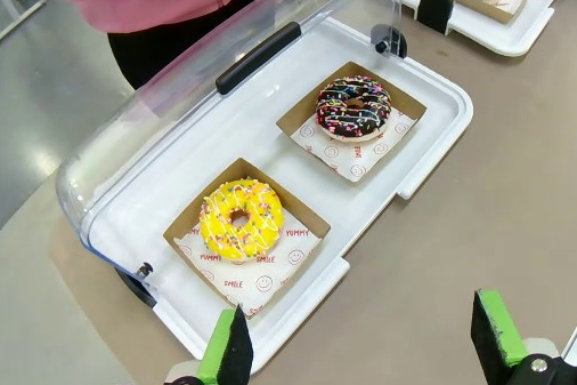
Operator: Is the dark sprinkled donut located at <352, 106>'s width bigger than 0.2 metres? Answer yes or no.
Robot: No.
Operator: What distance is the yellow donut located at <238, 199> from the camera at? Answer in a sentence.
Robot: It's roughly 0.444 metres from the lens.
